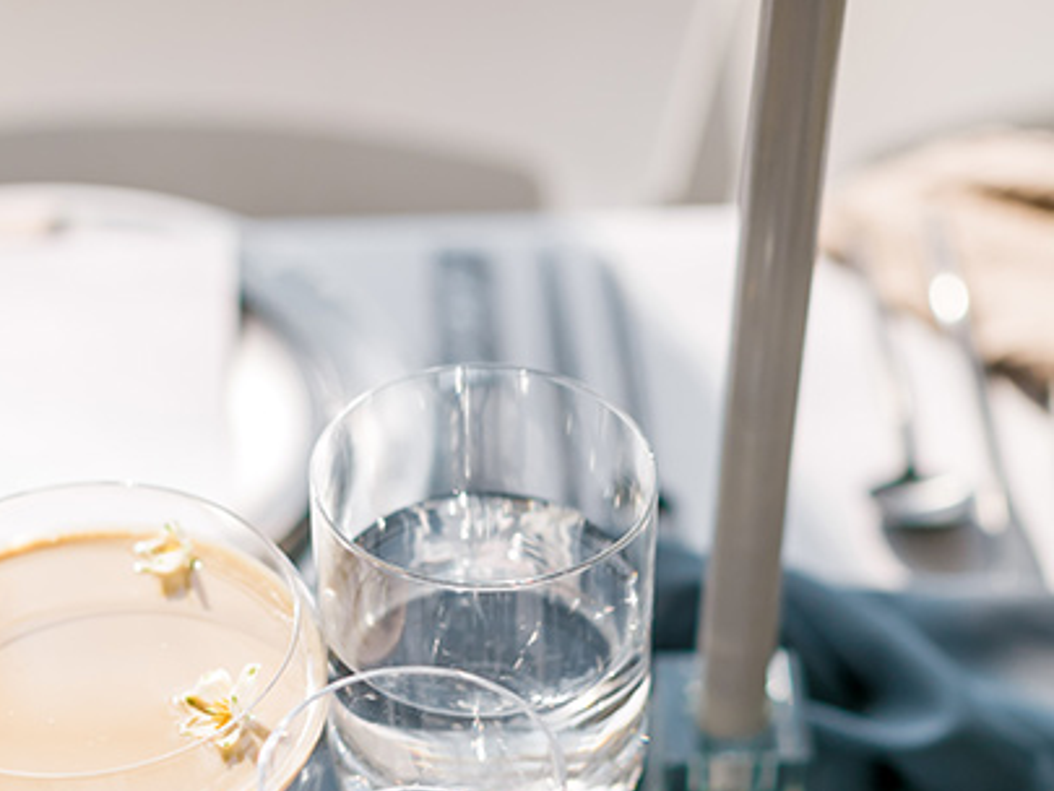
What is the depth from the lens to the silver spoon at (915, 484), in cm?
88.5
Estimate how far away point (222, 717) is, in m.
0.560
